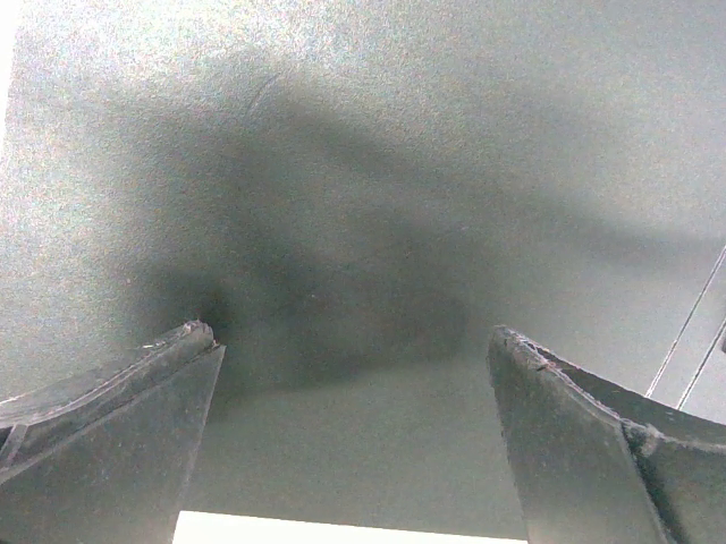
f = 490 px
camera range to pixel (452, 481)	195mm.
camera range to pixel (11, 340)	142mm.
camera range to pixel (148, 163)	134mm.
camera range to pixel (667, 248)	178mm.
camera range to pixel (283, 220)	146mm.
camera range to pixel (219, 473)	171mm.
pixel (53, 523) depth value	74mm.
